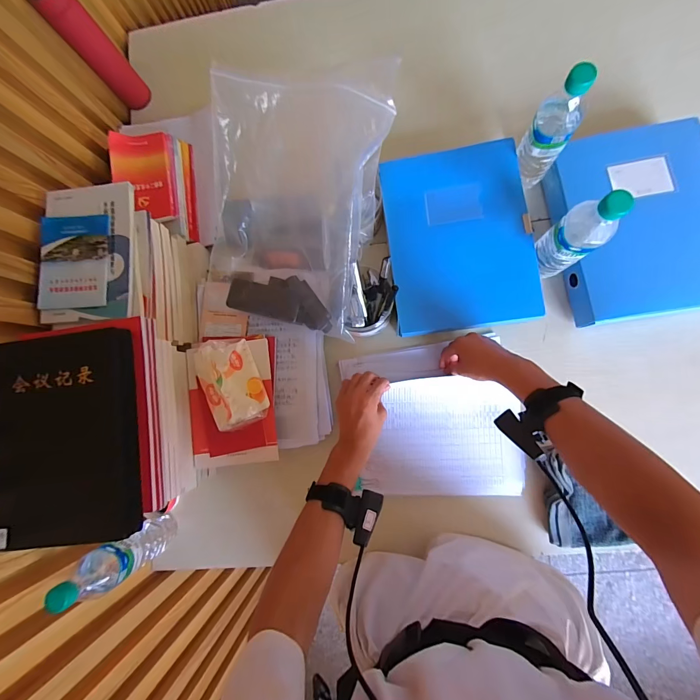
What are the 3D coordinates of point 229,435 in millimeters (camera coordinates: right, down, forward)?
(-202, 143, 560)

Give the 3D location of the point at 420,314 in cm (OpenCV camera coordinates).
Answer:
(12.0, -6.1, 56.9)

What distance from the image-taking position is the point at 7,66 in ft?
1.697

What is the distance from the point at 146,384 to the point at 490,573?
0.547 m

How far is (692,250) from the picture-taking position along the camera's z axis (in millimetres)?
552

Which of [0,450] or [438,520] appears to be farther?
[438,520]

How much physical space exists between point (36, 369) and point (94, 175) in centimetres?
41.5

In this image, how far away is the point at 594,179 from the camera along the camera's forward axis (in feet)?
1.864

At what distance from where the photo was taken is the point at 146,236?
539 mm

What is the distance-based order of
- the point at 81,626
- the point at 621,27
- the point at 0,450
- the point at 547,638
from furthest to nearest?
the point at 621,27 > the point at 81,626 > the point at 0,450 > the point at 547,638

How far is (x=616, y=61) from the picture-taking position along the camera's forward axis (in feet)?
2.118

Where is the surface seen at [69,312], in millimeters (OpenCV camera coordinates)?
(-414, -56, 492)

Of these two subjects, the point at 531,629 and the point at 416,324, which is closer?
the point at 531,629

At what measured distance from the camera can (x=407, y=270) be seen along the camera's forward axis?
22.71 inches

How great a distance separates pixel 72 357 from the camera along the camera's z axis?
0.534 m

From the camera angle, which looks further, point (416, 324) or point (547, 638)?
point (416, 324)

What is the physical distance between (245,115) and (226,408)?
1.516 feet

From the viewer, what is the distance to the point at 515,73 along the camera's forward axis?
68.5 centimetres

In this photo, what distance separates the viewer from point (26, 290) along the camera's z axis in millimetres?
486

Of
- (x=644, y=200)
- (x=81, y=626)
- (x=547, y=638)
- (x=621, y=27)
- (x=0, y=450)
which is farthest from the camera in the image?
(x=621, y=27)

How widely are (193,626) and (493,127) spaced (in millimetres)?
1251

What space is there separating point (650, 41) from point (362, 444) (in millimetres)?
917

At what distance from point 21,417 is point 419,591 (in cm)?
59.8
